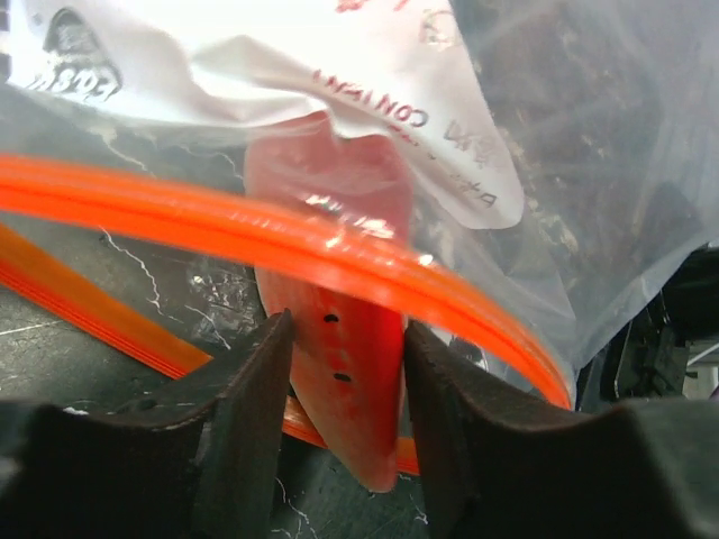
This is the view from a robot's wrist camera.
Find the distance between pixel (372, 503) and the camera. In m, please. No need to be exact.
0.18

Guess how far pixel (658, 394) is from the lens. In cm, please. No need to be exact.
30

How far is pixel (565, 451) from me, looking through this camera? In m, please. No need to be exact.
0.04

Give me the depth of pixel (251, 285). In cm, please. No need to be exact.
17

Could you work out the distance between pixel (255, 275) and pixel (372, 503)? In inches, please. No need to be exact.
4

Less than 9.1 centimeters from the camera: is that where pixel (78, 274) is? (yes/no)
no

